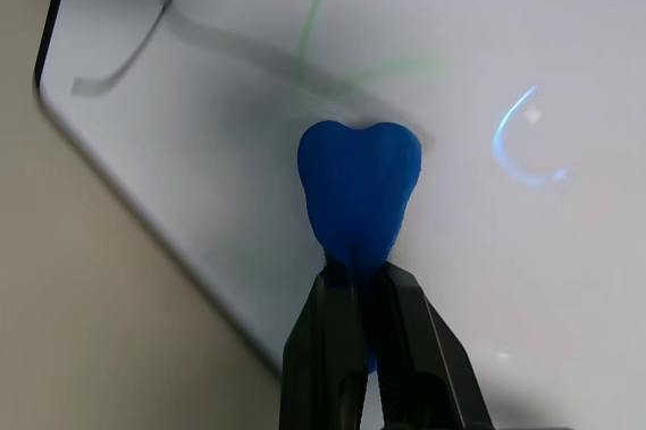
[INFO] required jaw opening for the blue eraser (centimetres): 3
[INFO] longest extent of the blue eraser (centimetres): 4
